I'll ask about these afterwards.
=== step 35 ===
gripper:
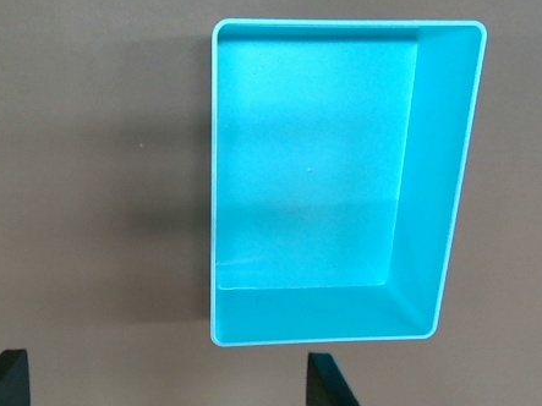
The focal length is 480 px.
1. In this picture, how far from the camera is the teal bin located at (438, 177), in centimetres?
47.9
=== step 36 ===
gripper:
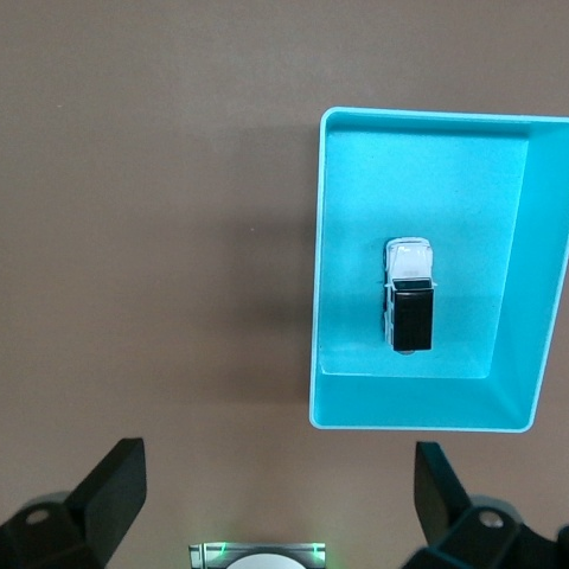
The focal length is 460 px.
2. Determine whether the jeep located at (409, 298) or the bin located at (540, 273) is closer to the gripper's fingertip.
jeep
